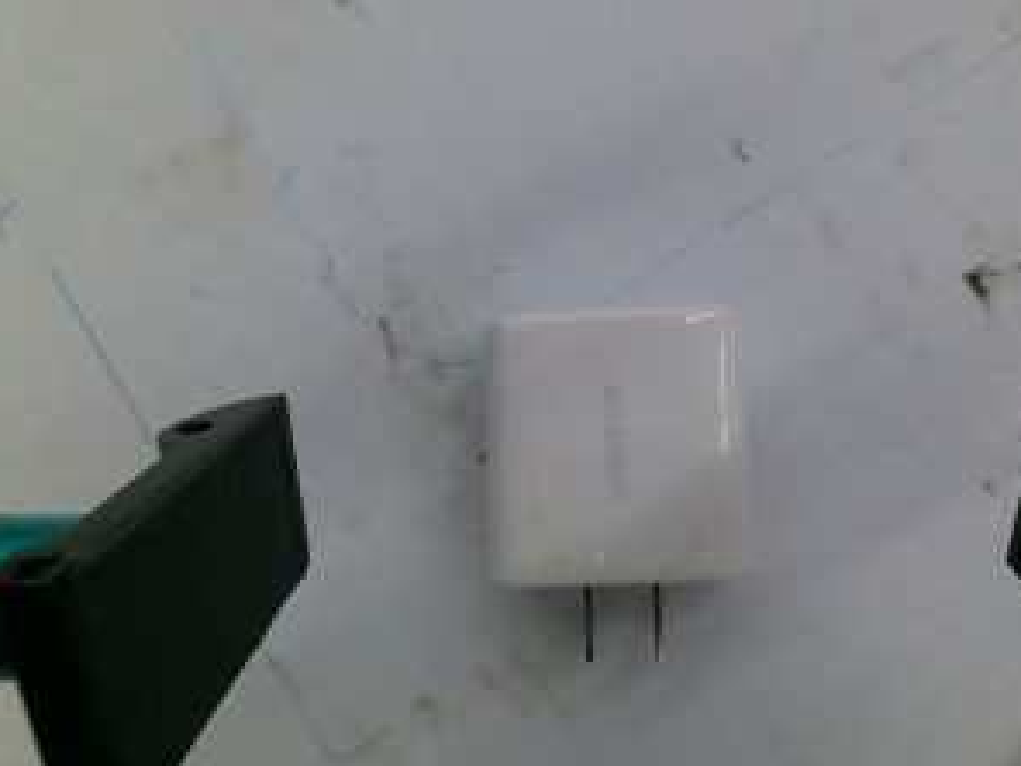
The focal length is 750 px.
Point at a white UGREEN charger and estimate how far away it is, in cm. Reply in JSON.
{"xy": [619, 422], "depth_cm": 13.1}
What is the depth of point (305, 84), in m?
0.170
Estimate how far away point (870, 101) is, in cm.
16.4
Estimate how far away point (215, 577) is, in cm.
7.8
